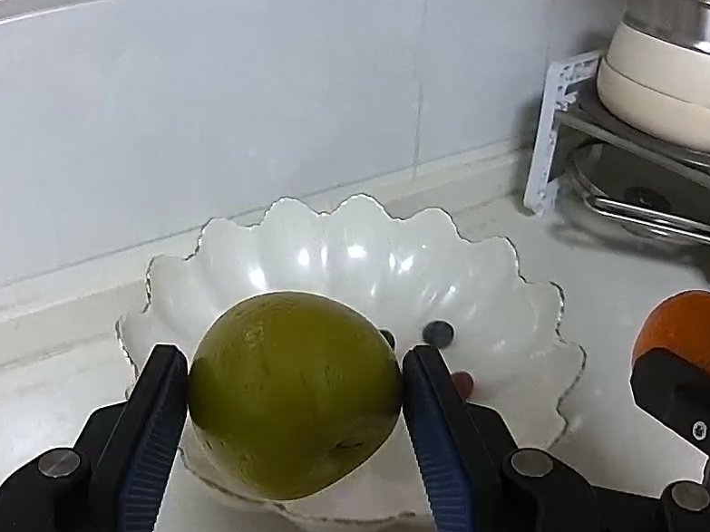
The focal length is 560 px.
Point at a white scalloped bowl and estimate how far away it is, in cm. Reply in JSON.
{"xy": [491, 269], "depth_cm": 39.4}
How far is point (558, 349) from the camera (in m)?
0.31
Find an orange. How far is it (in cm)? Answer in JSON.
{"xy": [695, 330], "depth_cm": 13.1}
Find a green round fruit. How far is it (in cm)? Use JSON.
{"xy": [296, 393], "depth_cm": 10.3}
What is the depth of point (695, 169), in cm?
38.0
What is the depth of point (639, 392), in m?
0.13
